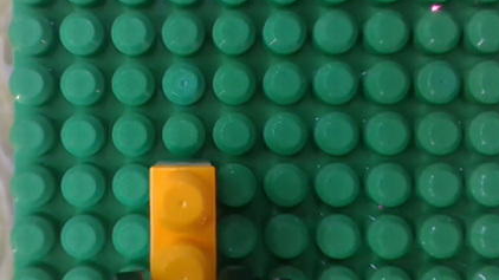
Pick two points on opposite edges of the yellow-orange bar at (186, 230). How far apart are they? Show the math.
True span ≈ 3.1 cm
Edges: (150, 230), (215, 230)
Span in the image = 215 - 150 = 65 px
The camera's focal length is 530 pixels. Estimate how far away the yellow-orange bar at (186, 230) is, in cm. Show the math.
Depth = focal length · true span / span in the image = 530 · 3.1 / 65 = 25.3 cm
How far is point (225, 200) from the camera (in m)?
0.331
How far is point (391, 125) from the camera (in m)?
0.328
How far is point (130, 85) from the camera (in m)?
0.330
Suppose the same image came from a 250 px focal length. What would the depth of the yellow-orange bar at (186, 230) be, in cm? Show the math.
Depth = focal length · true span / span in the image = 250 · 3.1 / 65 = 11.9 cm
